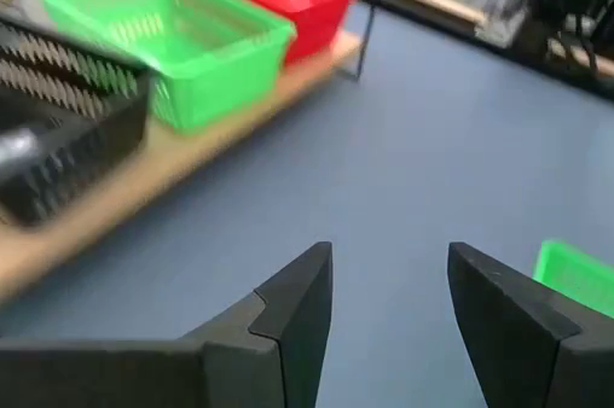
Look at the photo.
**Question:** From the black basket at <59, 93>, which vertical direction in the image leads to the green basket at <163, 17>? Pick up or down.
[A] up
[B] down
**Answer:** [A] up

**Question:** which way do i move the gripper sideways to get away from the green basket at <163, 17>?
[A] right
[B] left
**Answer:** [A] right

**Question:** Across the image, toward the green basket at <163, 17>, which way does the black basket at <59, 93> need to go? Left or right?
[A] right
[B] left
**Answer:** [A] right

